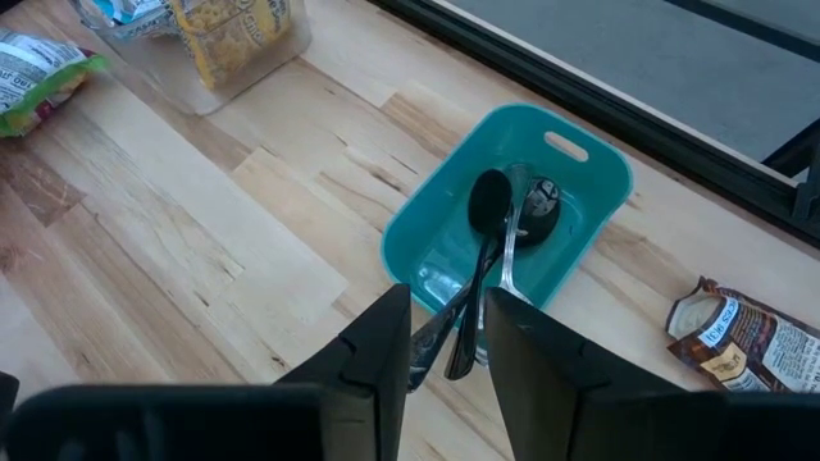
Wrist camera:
In image coordinates, must the brown pouch at pixel x=747, y=345 move up or down to reach the black spoon at pixel x=491, y=196?
(A) up (B) down
A
which way does the small teal bin at pixel x=431, y=241 move in the image to get to the brown pouch at pixel x=747, y=345, up or down?
(A) down (B) up
A
Right or left: which way would the brown pouch at pixel x=747, y=345 need to move to be horizontally centred in the frame?
(A) right (B) left
B
left or right: gripper position relative to the black spoon at pixel x=491, y=196 in the image?
(A) right (B) left
B
Moving the brown pouch at pixel x=747, y=345 horizontally to reach the small teal bin at pixel x=431, y=241: right or left?
(A) left (B) right
A
